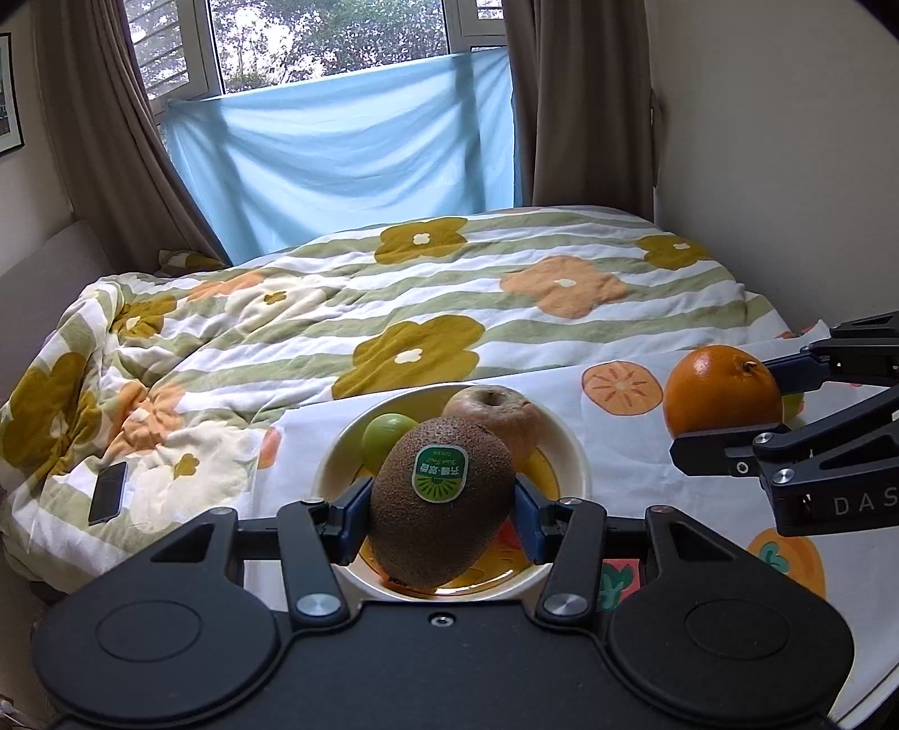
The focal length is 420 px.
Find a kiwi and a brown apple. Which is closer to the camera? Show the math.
Kiwi: at (444, 487), depth: about 12.5 cm
Brown apple: at (504, 411), depth: about 28.3 cm
Depths: 12.5 < 28.3
Closer to the camera: kiwi
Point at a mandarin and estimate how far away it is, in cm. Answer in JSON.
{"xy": [719, 386], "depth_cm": 14.0}
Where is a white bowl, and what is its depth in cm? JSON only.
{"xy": [422, 404], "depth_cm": 36.0}
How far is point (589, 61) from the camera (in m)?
1.029
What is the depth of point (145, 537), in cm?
49.2
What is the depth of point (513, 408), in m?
0.288
